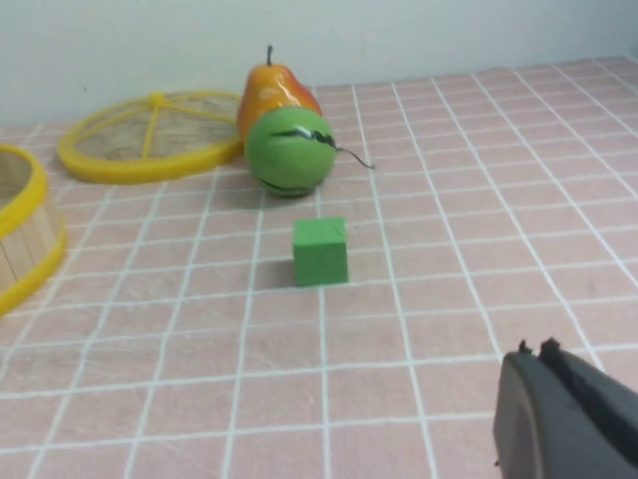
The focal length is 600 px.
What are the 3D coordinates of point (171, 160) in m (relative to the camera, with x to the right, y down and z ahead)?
(-0.138, -0.074, 0.564)

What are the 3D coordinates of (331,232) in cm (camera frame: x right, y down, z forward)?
(0.8, -0.5, 39.6)

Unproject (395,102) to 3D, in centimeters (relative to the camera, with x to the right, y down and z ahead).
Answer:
(8.5, -15.2, 67.9)

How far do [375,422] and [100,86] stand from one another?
1.972 feet

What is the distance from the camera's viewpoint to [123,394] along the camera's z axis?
13.13 inches

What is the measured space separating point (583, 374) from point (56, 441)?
0.292 metres

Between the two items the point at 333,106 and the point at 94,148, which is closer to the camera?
the point at 94,148

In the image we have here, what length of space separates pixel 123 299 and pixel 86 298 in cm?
2.8

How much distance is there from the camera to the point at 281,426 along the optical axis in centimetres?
30.4

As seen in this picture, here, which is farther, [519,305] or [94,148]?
[94,148]

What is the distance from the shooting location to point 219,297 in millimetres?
403

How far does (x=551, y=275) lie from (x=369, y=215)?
0.145 meters

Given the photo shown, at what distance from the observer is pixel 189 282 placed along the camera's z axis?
1.378ft

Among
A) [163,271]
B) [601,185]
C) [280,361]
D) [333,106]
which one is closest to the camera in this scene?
[280,361]

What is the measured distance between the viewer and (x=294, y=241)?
39.0 cm

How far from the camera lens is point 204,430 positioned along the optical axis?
0.306 meters

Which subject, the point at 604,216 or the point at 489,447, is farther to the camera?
the point at 604,216

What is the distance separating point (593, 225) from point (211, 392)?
0.290m

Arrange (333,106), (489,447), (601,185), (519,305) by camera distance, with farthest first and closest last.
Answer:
(333,106) > (601,185) > (519,305) > (489,447)

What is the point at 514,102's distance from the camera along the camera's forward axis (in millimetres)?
643

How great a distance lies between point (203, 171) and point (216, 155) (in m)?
0.021

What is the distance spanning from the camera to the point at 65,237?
47.4 cm

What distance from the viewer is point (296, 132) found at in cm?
46.9
